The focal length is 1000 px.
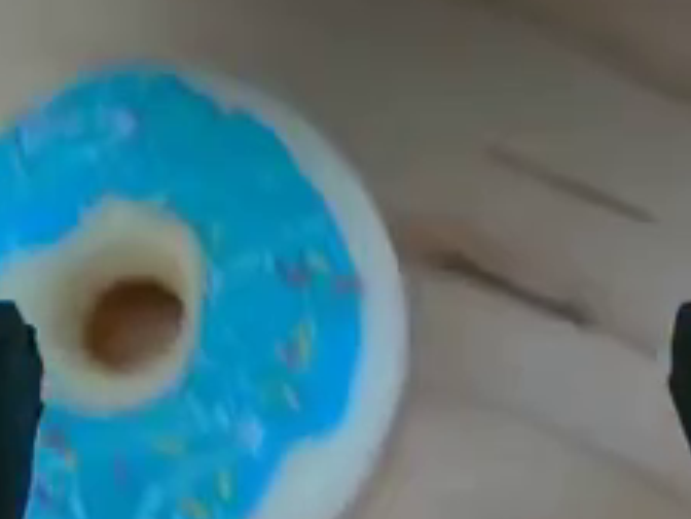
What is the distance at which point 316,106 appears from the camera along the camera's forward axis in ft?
0.590

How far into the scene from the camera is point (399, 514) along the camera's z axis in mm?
157

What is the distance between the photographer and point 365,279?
142mm

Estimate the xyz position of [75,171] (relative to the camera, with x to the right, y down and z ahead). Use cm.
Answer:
(-4.1, -1.3, 14.8)

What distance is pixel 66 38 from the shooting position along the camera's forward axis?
190 mm

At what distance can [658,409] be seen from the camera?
0.520 feet

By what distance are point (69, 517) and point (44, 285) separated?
3.4 cm

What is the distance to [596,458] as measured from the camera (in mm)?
157

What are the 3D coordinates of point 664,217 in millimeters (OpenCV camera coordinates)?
(51, -7, 167)

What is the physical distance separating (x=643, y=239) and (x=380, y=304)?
0.050m

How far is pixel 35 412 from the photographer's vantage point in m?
0.104

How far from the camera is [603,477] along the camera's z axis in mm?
156

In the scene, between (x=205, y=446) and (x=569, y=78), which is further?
(x=569, y=78)

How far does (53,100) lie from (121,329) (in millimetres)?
38

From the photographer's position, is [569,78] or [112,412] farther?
[569,78]

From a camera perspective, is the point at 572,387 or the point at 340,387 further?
the point at 572,387

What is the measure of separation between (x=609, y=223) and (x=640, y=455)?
3.7 centimetres

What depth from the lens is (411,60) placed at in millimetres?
181

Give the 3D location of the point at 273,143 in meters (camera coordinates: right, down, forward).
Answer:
(-0.011, -0.017, 0.147)

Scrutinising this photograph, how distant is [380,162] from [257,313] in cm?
4.7

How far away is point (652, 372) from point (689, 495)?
0.018 metres
